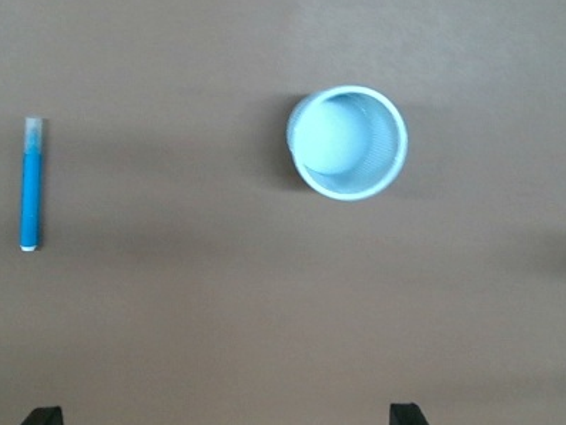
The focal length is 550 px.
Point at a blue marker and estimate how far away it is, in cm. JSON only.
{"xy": [30, 186], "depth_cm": 52.8}
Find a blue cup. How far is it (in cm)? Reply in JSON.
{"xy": [348, 140], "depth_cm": 52.0}
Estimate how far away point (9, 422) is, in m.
0.598
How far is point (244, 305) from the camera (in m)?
0.566
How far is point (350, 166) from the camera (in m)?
0.527
